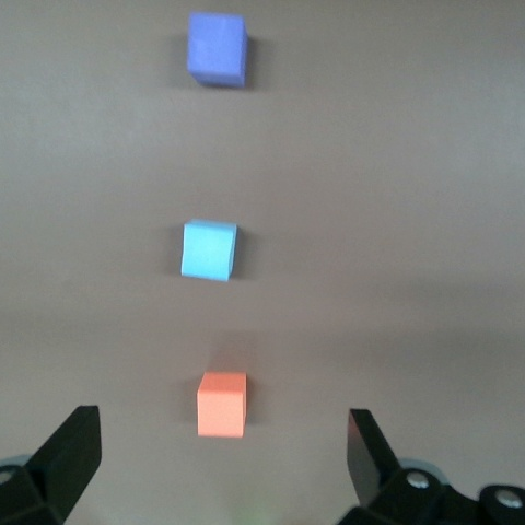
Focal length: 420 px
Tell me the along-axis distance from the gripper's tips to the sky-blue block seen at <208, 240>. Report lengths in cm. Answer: 35.0
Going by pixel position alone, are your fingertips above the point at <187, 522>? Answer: Yes.
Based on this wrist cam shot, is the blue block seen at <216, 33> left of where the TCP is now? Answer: Yes.
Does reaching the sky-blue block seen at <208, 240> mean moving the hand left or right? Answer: left
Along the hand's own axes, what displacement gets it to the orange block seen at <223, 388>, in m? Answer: left: 0.030, then down: 0.153, then forward: 0.389
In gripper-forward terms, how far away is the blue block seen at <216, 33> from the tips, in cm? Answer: 33.6
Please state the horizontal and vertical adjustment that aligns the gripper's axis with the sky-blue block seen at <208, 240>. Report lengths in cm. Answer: left: 4.3, then up: 4.8
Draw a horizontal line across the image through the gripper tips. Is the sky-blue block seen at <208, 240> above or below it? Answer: Above.
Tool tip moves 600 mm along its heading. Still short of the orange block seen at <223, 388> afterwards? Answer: No.
